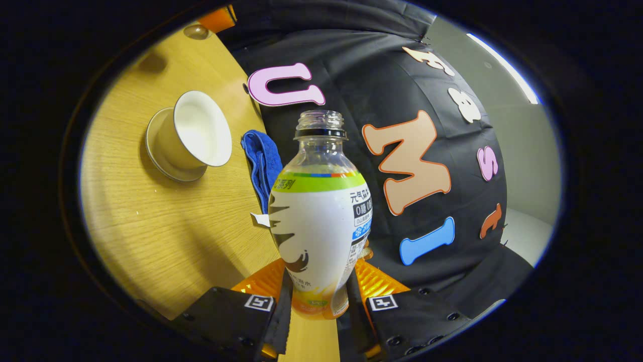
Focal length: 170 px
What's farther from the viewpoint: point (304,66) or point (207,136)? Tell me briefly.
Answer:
Of point (304,66) and point (207,136), the more distant from the viewpoint is point (304,66).
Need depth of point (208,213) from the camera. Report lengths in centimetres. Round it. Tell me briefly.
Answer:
Relative to the camera, point (208,213) sits at a depth of 17 cm.
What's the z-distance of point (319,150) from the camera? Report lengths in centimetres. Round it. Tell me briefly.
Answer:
Seen from the camera, point (319,150) lies at a depth of 8 cm.
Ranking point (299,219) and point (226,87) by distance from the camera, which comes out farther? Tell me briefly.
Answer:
Of point (299,219) and point (226,87), the more remote from the camera is point (226,87).
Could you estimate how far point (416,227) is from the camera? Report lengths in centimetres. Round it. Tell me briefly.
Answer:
Looking through the camera, point (416,227) is about 56 cm away.
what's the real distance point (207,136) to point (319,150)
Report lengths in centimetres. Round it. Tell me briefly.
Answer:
The segment joining point (207,136) and point (319,150) has a length of 15 cm.
